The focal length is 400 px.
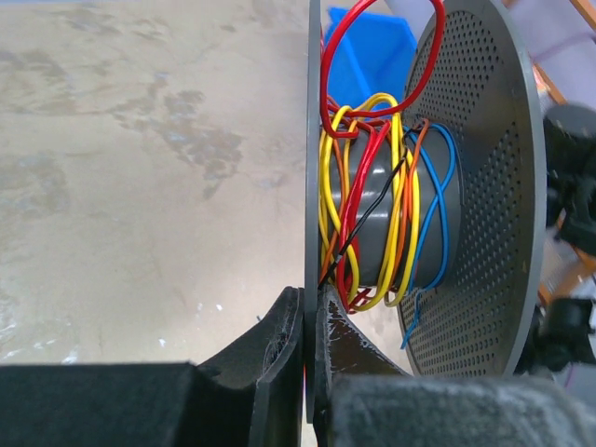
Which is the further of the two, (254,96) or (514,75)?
(254,96)

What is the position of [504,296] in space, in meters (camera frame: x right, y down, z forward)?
(0.070, 0.025, 0.129)

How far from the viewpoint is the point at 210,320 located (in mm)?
471

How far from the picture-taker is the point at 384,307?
0.557m

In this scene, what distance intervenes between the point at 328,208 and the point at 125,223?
0.382 m

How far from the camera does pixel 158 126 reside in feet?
1.798

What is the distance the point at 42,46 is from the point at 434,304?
0.587 meters

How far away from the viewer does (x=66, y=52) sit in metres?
0.544

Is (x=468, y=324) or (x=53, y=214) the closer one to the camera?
(x=468, y=324)

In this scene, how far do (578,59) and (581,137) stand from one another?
0.416m

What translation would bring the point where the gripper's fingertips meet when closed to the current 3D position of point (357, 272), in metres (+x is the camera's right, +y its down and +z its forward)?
(0.019, -0.006, 0.018)

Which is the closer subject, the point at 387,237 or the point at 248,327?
the point at 387,237

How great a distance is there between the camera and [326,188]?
164 millimetres

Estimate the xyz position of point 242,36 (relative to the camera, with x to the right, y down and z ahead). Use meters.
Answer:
(-0.090, -0.307, 0.668)

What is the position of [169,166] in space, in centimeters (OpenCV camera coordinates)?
(-16.3, -7.3, 53.1)

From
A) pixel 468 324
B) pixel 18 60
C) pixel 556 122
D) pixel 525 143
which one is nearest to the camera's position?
pixel 525 143

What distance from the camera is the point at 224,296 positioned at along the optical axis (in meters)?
0.487

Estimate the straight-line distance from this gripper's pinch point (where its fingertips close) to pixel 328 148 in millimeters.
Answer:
59

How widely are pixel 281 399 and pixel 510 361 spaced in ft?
0.319

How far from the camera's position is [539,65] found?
68.1cm

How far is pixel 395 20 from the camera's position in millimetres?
651

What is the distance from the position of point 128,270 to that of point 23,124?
21.1 centimetres

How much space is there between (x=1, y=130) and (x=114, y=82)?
0.143 metres

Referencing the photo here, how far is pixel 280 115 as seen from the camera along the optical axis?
63.0 cm

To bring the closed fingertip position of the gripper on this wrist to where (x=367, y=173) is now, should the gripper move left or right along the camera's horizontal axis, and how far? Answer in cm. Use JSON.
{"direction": "right", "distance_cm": 2.4}

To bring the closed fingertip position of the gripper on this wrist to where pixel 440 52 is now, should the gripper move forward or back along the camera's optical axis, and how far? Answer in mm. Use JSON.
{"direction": "forward", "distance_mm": 31}

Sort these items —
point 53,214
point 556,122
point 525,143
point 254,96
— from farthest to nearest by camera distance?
point 254,96
point 53,214
point 556,122
point 525,143
